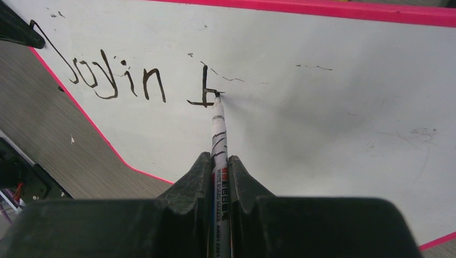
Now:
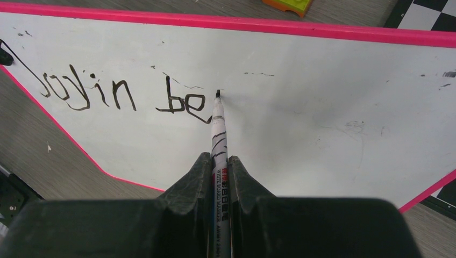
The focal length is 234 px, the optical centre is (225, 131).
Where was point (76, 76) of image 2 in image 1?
[106, 62]
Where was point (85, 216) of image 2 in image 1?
on the gripper
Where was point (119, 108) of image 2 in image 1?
[147, 99]
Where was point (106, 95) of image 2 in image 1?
[135, 84]
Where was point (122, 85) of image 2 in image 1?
[154, 73]
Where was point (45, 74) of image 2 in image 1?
[75, 59]
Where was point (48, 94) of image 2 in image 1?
[76, 81]
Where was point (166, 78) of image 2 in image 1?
[204, 68]
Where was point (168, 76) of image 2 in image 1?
[205, 66]
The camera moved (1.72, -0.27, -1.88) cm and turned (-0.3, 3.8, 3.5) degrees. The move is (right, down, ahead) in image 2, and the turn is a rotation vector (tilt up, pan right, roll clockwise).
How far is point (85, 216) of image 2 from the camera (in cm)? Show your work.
Match in image 1: it moves with the camera, so can't triangulate
Depth: about 3.2 cm
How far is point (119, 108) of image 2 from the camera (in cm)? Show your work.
Match in image 1: (147, 99)
Lens distortion: small
Without the rotation = (147, 99) rotated by (0.3, -3.8, -3.5) degrees = (127, 102)
Disparity in x = 127 - 119 = 8 px, too small to triangulate
Depth: about 23.5 cm
